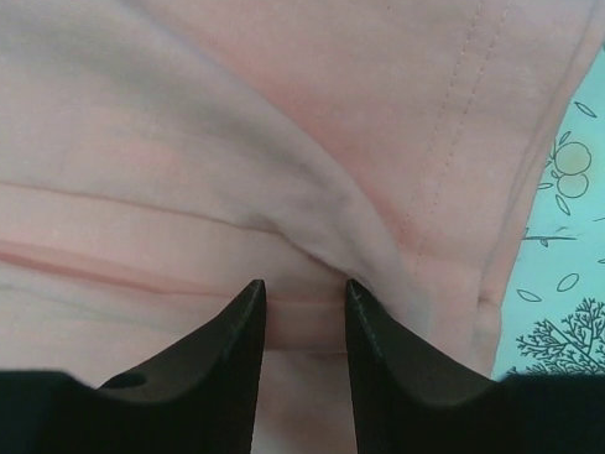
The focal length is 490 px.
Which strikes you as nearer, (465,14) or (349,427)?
(465,14)

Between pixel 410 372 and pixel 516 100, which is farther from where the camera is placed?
pixel 516 100

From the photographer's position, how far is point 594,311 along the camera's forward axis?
0.147 metres

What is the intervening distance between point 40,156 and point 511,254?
14.6 centimetres

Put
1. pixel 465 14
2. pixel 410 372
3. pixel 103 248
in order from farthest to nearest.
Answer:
1. pixel 103 248
2. pixel 465 14
3. pixel 410 372

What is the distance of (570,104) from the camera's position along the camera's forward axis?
0.446 feet

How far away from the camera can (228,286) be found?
153mm

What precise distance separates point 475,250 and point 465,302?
0.050 ft

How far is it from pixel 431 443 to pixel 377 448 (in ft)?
0.081

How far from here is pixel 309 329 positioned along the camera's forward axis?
0.151 m

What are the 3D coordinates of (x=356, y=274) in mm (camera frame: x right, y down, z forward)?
(16, 14, 142)

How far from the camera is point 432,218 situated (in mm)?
137

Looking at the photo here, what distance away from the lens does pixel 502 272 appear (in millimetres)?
143

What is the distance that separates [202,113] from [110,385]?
8.6 centimetres

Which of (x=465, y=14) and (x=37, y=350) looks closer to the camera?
(x=465, y=14)

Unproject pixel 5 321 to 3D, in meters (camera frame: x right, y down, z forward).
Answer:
(-0.099, 0.031, 0.162)

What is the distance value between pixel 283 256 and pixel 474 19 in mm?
85

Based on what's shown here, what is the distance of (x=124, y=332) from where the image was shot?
0.523 feet

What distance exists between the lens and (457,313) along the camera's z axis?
140mm

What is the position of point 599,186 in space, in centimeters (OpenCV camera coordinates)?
(8.7, -1.2, 14.0)

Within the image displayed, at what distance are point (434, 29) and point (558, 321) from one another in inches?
3.75

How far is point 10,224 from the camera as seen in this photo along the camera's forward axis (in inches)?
6.16

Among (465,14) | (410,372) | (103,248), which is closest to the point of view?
(410,372)
